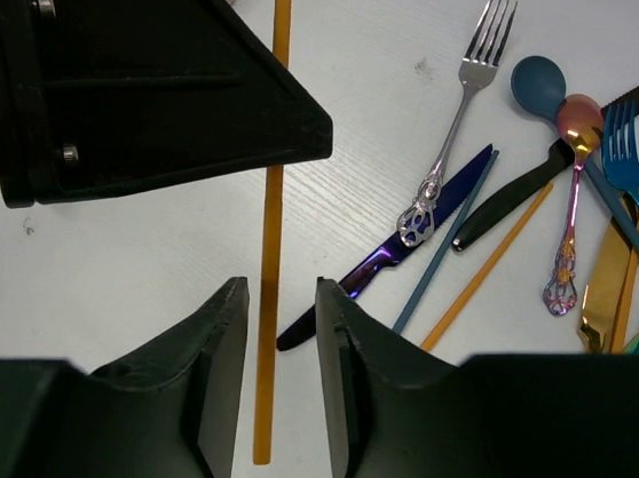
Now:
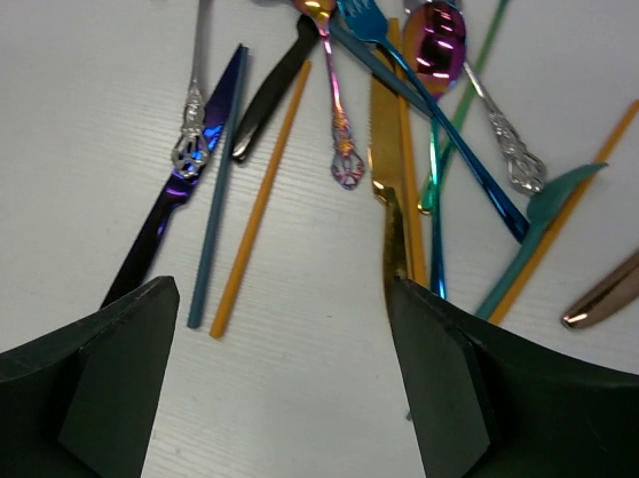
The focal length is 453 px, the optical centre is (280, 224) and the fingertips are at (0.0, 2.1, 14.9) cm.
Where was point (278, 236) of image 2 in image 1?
[472, 332]
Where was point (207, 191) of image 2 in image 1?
[419, 264]
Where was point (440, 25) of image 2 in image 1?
out of view
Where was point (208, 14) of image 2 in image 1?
[468, 106]
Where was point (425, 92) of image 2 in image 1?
out of view
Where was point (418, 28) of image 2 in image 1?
out of view
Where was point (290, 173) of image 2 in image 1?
[502, 278]
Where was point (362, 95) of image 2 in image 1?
[595, 234]
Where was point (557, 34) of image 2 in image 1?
out of view
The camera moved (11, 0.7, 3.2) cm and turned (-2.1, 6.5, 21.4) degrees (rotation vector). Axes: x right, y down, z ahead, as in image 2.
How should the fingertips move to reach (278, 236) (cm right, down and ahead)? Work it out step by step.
Match in image 1: (472, 332)
Lens distortion: small
Without the rotation = (472, 332) rotated by (2.1, -6.5, -21.4) degrees = (436, 246)
Shift in x = 436 - 278 = 158 px
Pixels from centre = 436 - 280 = 156 px
Depth = (focal length * move right - pixels from centre * move ahead) / shift = (453 * 11 - 156 * 3.2) / 158 = (4983 - 499.2) / 158 = 4483.8 / 158 = 28.4 cm
Right of the camera = (x - centre x) * depth / focal length = (278 - 280) * 28.4 / 453 = -0.1 cm
Down from the camera = (y - centre y) * depth / focal length = (236 - 224) * 28.4 / 453 = 0.8 cm
Offset = (right, down, depth) - fingertips = (-0.1, 0.8, 28.4) - (0.0, 2.1, 14.9) = (-0.1, -1.3, 13.5) cm
Between the fingers? no
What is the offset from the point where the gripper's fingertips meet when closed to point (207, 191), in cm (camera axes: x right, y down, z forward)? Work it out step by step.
Match in image 1: (419, 264)
Lens distortion: small
Without the rotation = (419, 264) rotated by (2.1, -6.5, -21.4) degrees = (367, 204)
Shift in x = 367 - 207 = 160 px
Pixels from centre = 367 - 280 = 87 px
Depth = (focal length * move right - pixels from centre * move ahead) / shift = (453 * 11 - 87 * 3.2) / 160 = (4983 - 278.4) / 160 = 4704.6 / 160 = 29.4 cm
Right of the camera = (x - centre x) * depth / focal length = (207 - 280) * 29.4 / 453 = -4.7 cm
Down from the camera = (y - centre y) * depth / focal length = (191 - 224) * 29.4 / 453 = -2.1 cm
Offset = (right, down, depth) - fingertips = (-4.7, -2.1, 29.4) - (0.0, 2.1, 14.9) = (-4.7, -4.2, 14.5) cm
Between the fingers? no
